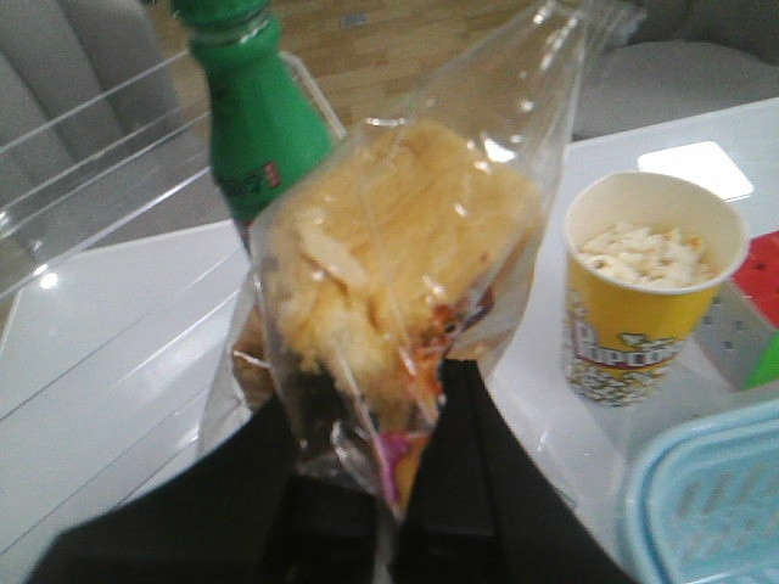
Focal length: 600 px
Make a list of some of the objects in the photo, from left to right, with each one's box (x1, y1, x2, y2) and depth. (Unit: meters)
- green bottle: [173, 0, 332, 246]; 0.288 m
- yellow popcorn cup: [564, 172, 749, 406]; 0.443 m
- light blue plastic basket: [623, 400, 779, 584]; 0.342 m
- red and green box: [696, 231, 779, 389]; 0.489 m

